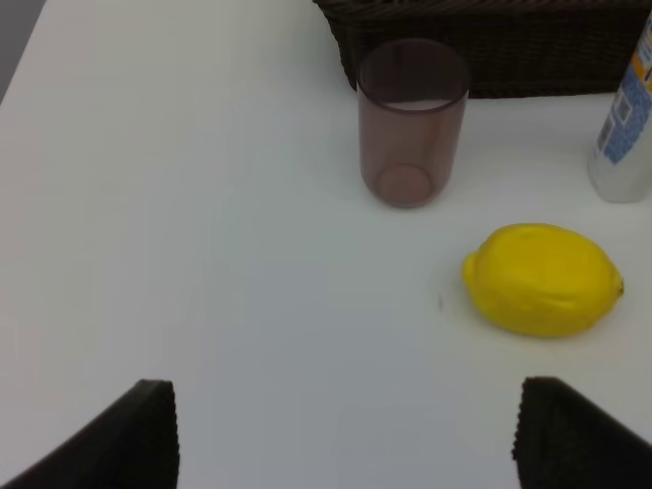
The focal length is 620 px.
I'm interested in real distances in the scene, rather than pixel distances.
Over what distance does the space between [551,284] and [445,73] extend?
0.489ft

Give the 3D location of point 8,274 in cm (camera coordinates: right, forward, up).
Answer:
(-21.8, 42.1, -1.8)

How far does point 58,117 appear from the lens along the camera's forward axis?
1.651ft

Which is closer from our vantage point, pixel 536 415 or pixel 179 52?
pixel 536 415

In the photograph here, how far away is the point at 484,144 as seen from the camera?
1.592 feet

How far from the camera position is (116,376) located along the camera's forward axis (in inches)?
14.94

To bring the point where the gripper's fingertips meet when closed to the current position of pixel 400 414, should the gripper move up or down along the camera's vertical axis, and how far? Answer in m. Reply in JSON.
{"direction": "down", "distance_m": 0.067}

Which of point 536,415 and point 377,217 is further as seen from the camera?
point 377,217

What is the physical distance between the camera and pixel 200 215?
1.471 feet

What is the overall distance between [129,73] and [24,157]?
4.48 inches

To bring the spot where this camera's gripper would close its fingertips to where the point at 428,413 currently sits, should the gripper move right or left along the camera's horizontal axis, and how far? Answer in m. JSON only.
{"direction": "right", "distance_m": 0.054}

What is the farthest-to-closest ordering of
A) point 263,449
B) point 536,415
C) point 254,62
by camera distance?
1. point 254,62
2. point 263,449
3. point 536,415

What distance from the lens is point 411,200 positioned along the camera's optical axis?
437 millimetres

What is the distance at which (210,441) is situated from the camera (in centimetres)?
35.6

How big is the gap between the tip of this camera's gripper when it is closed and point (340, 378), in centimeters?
25.8

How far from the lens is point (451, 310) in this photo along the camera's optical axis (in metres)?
0.404

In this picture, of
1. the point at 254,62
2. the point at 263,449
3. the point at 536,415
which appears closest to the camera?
the point at 536,415

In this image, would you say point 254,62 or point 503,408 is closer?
point 503,408

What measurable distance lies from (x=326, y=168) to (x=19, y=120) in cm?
25.2

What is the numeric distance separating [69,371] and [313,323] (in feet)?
0.498

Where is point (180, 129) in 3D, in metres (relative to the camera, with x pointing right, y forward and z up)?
(-0.120, 0.495, 0.095)

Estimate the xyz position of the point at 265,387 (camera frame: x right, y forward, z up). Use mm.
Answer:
(-40, 374, -84)

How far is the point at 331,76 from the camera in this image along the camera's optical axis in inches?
20.88

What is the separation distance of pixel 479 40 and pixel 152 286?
28.8cm

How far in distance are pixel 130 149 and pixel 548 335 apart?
334 millimetres

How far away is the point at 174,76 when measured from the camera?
52.9 centimetres

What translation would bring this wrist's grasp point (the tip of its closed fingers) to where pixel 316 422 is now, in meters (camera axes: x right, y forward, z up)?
(-0.012, 0.238, -0.071)
